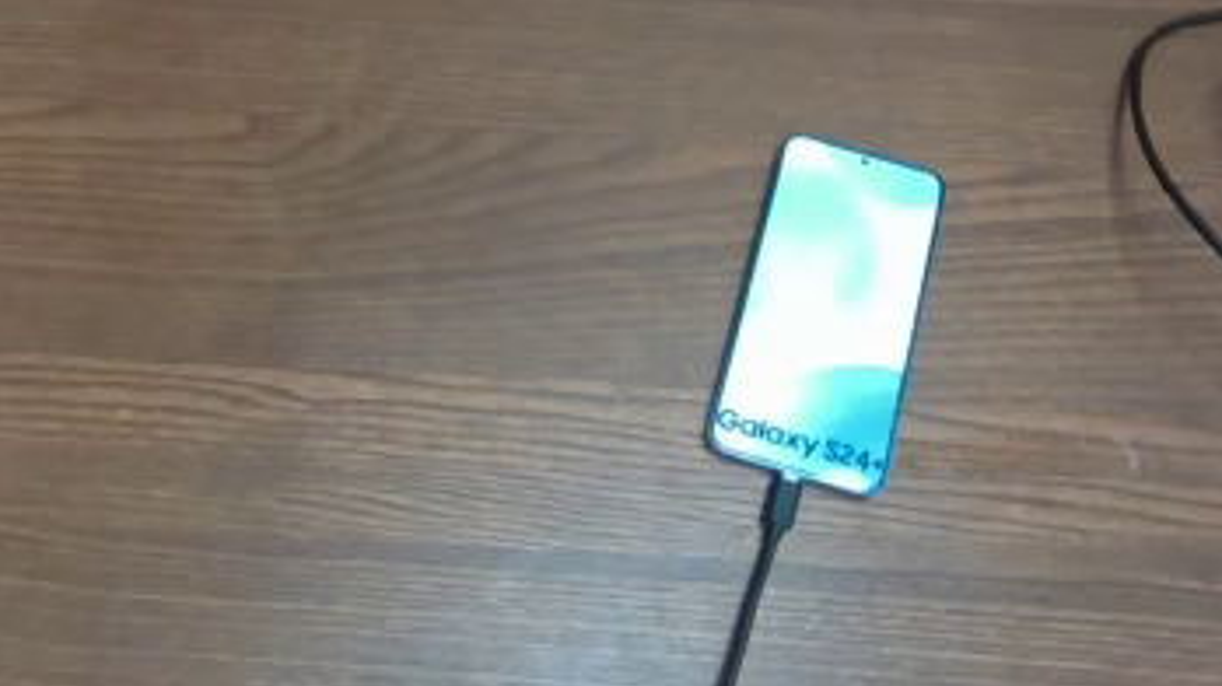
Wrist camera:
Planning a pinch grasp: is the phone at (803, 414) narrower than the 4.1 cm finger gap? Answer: Nope.
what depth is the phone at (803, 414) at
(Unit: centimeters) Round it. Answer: 47
